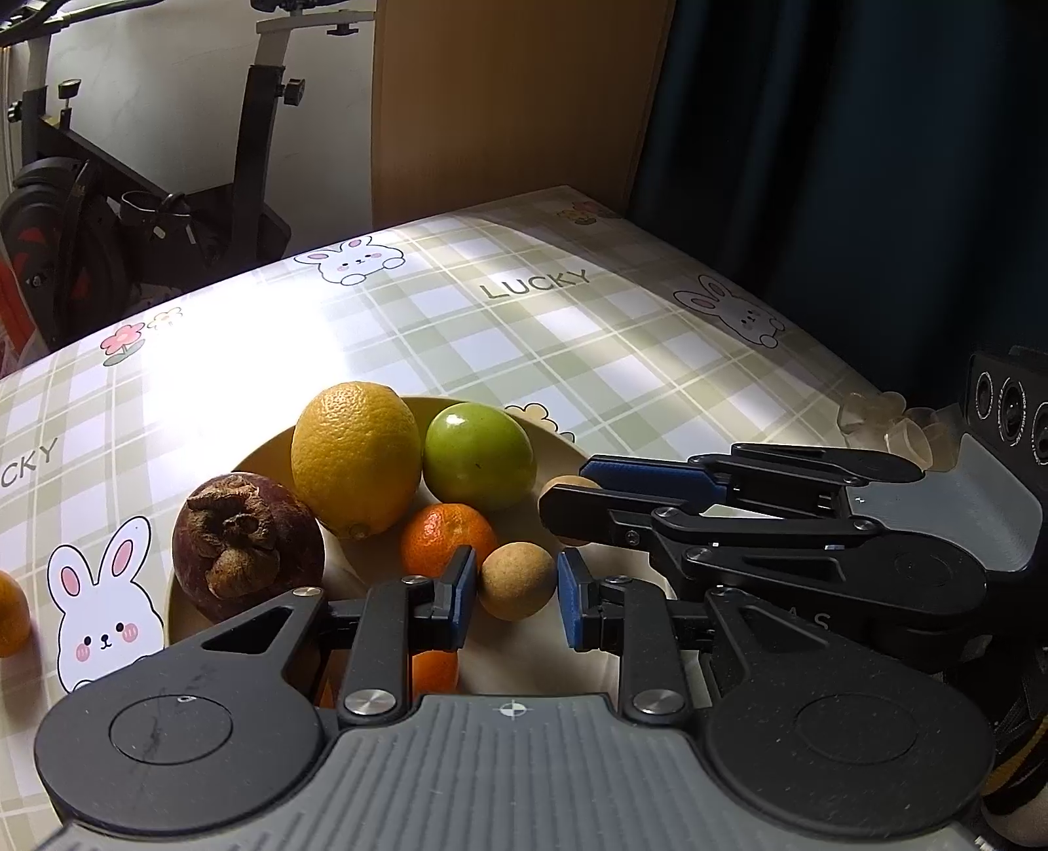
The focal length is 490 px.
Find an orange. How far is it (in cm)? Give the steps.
Location: (442, 527)
Edges: (400, 549), (491, 527)
Span in pixels = √((491 − 400)² + (549 − 527)²) = 94 px
True span ≈ 3.5 cm
Distance from the camera = focal length × true span ÷ span in pixels = 490 × 3.5 ÷ 94 = 18.2 cm
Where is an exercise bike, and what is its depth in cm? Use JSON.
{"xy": [150, 234], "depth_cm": 57.3}
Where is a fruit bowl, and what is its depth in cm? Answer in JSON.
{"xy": [522, 657], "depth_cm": 17.5}
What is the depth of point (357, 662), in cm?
6.9
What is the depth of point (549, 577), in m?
0.140
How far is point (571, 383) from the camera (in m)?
0.287
